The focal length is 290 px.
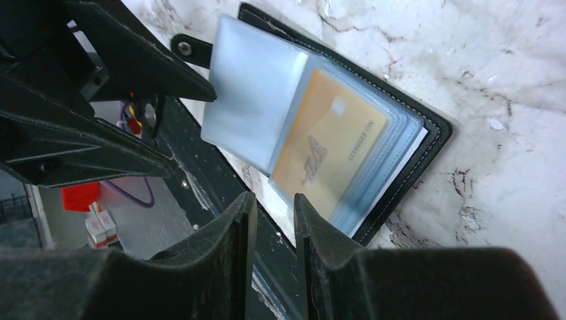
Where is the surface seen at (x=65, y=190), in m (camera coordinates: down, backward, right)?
(0.067, -0.674, -0.516)

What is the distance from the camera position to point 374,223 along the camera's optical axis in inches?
6.21

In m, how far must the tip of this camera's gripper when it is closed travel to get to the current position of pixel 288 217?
0.076

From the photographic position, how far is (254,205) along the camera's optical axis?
0.135 m

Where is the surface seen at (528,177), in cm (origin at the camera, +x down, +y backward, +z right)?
(0.6, -11.1, 9.5)

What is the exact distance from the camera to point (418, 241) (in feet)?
0.490

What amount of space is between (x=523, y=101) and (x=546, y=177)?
0.030 meters

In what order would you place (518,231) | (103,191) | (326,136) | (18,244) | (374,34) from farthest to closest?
(18,244), (103,191), (326,136), (374,34), (518,231)

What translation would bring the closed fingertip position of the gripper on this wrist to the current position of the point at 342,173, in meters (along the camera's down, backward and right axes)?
(-0.013, -0.012, 0.037)

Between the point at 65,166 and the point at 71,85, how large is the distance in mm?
51

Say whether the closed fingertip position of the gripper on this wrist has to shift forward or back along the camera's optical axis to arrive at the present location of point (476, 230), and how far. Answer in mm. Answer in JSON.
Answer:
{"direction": "back", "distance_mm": 21}

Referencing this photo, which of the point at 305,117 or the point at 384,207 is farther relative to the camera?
the point at 305,117

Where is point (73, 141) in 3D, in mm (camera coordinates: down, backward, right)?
(-11, -147, -108)

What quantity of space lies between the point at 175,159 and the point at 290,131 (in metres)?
0.209

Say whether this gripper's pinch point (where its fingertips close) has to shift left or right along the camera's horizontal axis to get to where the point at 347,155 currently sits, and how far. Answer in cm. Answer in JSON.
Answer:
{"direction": "right", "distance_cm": 3.9}

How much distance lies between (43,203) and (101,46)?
2358 millimetres

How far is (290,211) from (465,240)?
0.117 meters

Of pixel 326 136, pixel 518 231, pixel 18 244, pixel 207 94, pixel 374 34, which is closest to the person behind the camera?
pixel 518 231

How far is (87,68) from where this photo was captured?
19.0 centimetres

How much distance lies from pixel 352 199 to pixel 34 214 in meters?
2.431

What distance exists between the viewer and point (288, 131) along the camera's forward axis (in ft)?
0.613

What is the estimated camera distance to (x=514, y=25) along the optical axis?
0.105 metres

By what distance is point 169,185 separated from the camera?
0.376m

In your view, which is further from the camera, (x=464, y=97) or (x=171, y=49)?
(x=171, y=49)

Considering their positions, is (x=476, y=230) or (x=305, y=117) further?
(x=305, y=117)

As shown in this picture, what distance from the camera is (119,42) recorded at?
16.6cm

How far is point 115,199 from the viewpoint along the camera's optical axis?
62.6 cm
